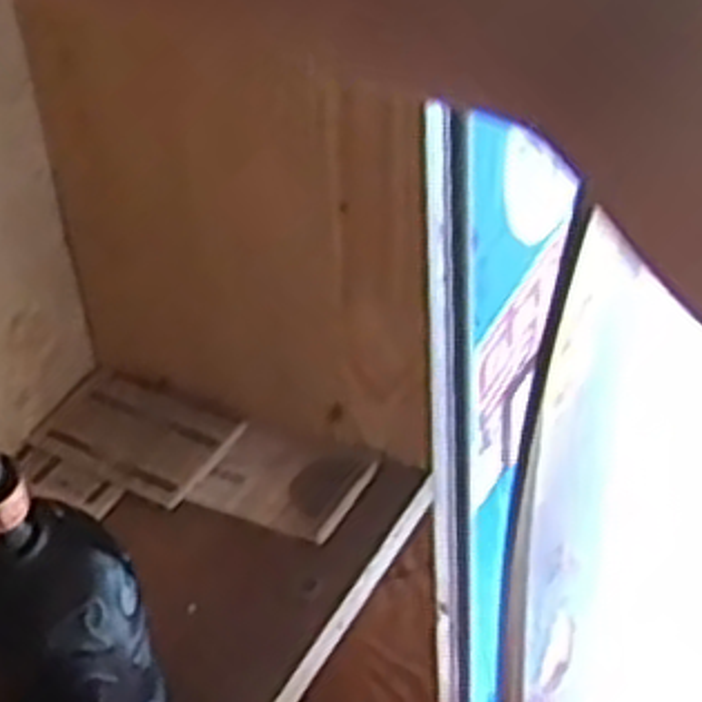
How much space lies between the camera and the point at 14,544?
1.718 ft

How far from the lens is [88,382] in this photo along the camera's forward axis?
31.19 inches

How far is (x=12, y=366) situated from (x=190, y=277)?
0.110 meters

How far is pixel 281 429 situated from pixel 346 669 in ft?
0.637

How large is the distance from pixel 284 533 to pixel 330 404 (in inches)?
3.07

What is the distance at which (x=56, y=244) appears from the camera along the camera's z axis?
0.756 meters

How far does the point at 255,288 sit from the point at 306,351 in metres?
0.042

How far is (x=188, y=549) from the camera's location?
684 millimetres

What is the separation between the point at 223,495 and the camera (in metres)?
0.722

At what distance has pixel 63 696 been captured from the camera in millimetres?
530

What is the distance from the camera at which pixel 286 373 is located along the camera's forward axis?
738 mm

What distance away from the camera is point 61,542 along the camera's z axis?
1.749ft

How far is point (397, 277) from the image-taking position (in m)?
0.679

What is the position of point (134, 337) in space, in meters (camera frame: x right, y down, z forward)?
(-0.123, -0.007, 0.781)

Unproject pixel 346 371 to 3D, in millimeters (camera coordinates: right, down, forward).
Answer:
(-3, 11, 715)

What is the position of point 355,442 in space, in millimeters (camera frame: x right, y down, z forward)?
(2, 49, 742)
